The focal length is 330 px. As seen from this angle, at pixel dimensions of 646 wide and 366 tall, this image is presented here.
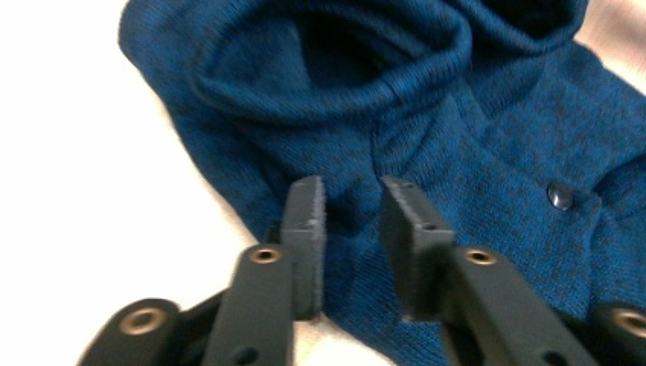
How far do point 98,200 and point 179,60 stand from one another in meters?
0.060

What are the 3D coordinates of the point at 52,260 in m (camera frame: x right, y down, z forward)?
(-0.093, 0.026, 0.112)

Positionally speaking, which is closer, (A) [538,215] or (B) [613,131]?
(A) [538,215]

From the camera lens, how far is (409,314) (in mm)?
77

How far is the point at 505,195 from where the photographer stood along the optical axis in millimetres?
140

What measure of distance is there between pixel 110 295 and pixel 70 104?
0.252 feet

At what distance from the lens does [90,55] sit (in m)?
0.139

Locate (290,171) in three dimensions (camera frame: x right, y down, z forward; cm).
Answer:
(-1.0, -0.4, 10.0)

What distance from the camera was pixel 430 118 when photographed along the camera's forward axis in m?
0.132

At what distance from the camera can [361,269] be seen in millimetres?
101

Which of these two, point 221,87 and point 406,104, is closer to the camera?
point 221,87

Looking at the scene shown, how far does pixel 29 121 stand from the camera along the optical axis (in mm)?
125

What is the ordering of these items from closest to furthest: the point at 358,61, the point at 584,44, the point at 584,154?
the point at 358,61 < the point at 584,154 < the point at 584,44

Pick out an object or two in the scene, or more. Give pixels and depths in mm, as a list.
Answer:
- small dark button (561, 197): 154 mm

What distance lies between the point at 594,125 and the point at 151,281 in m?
0.228

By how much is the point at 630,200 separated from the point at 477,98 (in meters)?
0.095

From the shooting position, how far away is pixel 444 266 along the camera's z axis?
0.072 meters

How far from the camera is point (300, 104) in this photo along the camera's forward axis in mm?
91
